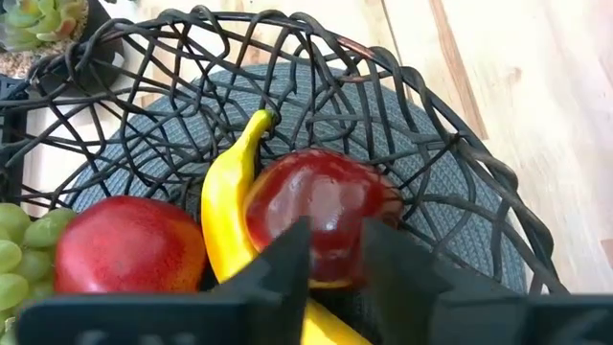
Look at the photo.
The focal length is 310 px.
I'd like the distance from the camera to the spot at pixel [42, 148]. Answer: 28.2 cm
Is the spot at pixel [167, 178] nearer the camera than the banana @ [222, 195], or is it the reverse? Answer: the banana @ [222, 195]
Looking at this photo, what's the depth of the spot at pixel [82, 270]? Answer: 14.8 cm
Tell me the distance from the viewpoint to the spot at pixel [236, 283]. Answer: 6.1 cm
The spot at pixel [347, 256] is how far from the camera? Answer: 13.0 cm
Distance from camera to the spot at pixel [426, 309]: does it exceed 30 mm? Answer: yes
